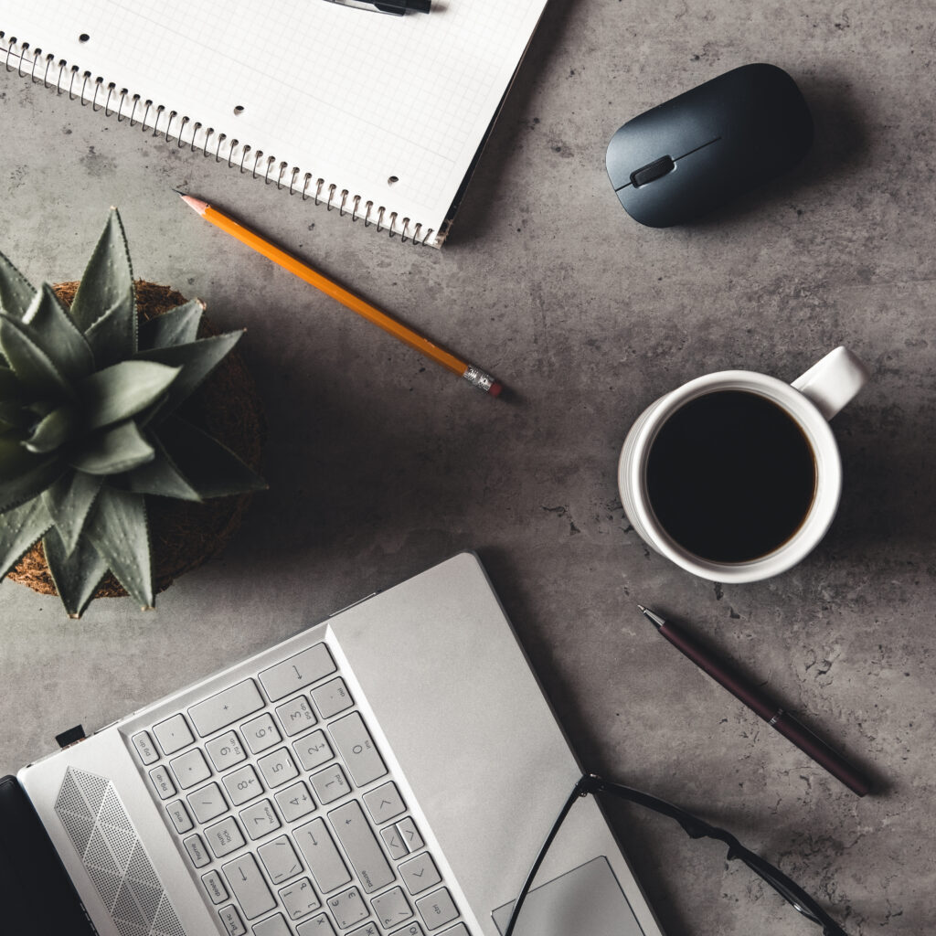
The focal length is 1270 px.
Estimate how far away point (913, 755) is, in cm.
63.4
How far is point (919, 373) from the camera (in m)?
0.63
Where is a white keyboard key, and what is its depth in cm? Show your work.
Location: (360, 846)
Endpoints: (341, 806), (380, 888)
Apparent size = sqrt((380 - 341)**2 + (888 - 806)**2) = 91 px
Real size ~ 4.3 cm
Depth = focal length * real size / apparent size = 1270 * 4.3 / 91 = 60.0 cm
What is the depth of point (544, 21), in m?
0.62
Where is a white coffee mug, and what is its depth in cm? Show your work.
Location: (809, 419)
Endpoints: (640, 535), (866, 377)
Apparent size = sqrt((866 - 640)**2 + (535 - 377)**2) = 276 px
Real size ~ 12.1 cm
Depth = focal length * real size / apparent size = 1270 * 12.1 / 276 = 55.7 cm
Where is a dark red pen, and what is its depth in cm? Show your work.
Location: (761, 704)
Endpoints: (637, 605), (867, 790)
Apparent size = sqrt((867 - 637)**2 + (790 - 605)**2) = 295 px
Real size ~ 14.6 cm
Depth = focal length * real size / apparent size = 1270 * 14.6 / 295 = 62.9 cm
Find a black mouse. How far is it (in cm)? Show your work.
Location: (708, 145)
Endpoints: (617, 192), (803, 99)
Apparent size = sqrt((803 - 617)**2 + (192 - 99)**2) = 208 px
Real size ~ 9.8 cm
Depth = focal length * real size / apparent size = 1270 * 9.8 / 208 = 59.8 cm
